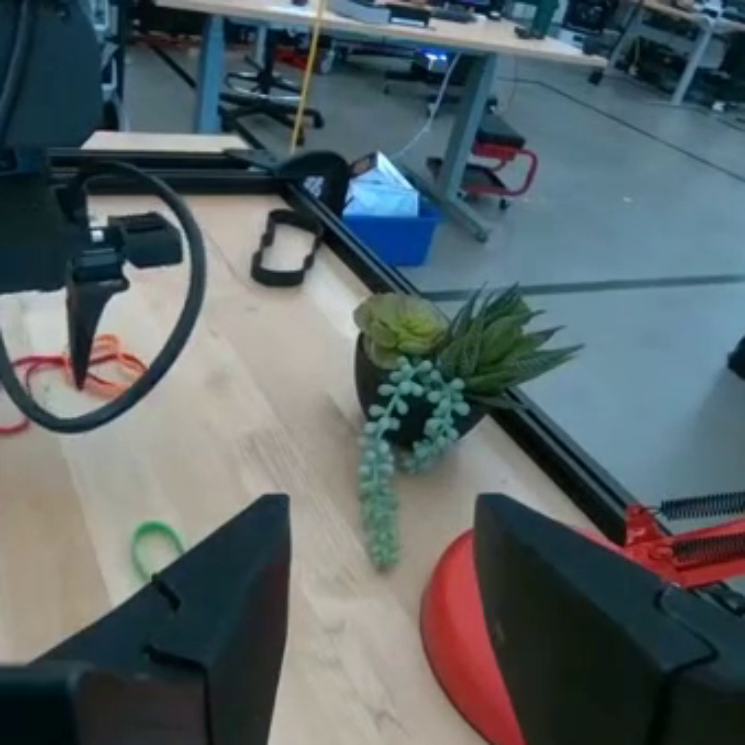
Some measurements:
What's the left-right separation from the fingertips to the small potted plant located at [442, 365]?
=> Right 6.8 cm.
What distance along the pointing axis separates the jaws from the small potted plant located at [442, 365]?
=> 31.5 cm.
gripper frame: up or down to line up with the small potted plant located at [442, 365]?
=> Down.
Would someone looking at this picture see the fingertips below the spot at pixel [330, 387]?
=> Yes.
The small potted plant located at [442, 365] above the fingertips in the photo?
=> Yes.
